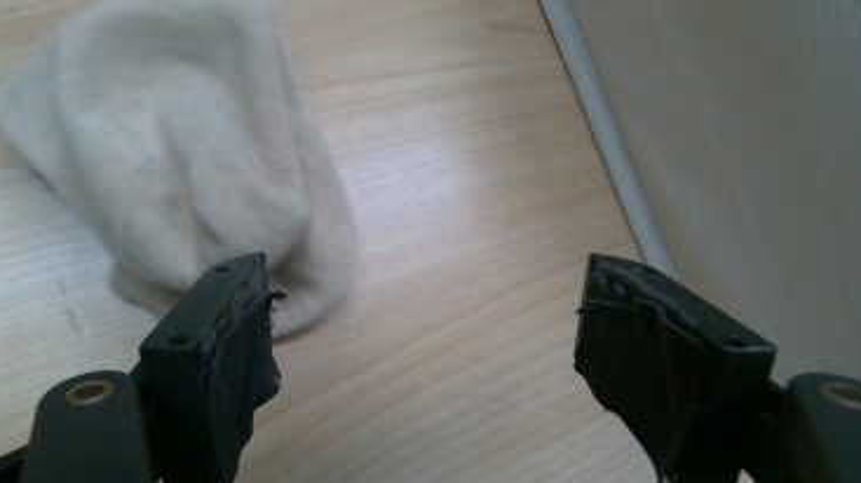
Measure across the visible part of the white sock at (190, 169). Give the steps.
True size ≈ 7.6 cm
Edges: (78, 212), (313, 124)
Size in the image = sqrt((313 - 78)^2 + (212 - 124)^2) = 251 px
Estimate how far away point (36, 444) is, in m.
0.06
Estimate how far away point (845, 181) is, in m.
0.13
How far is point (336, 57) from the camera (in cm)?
18.1
